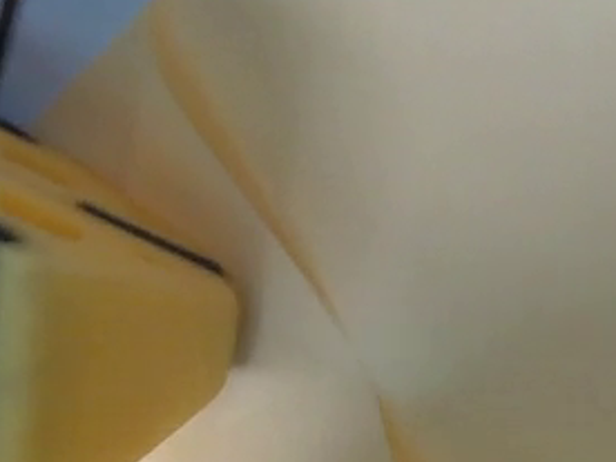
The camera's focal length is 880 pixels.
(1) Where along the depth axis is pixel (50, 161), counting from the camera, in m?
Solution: 0.116 metres
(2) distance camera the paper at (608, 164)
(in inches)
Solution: 3.7 inches
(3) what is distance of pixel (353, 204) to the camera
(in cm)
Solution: 10.8 centimetres
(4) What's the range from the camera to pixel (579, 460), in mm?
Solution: 98 millimetres
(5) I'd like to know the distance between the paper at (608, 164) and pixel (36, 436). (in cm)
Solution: 6.5 centimetres
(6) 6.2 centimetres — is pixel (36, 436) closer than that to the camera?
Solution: no
